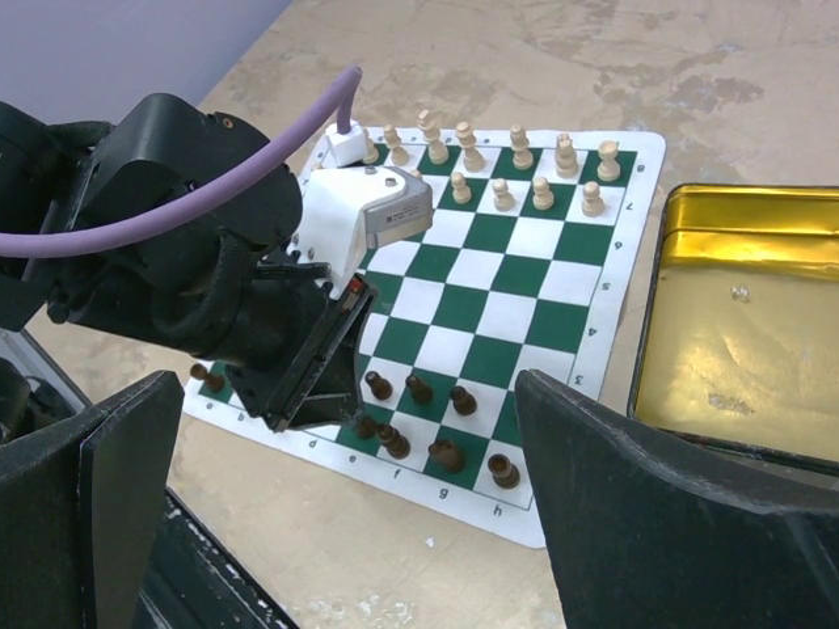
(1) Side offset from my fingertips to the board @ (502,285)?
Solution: Right by 11.7cm
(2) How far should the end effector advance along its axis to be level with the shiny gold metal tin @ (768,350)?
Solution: 12.0cm
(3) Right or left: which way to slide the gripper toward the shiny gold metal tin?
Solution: Right
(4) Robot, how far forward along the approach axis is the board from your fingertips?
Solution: 21.7cm
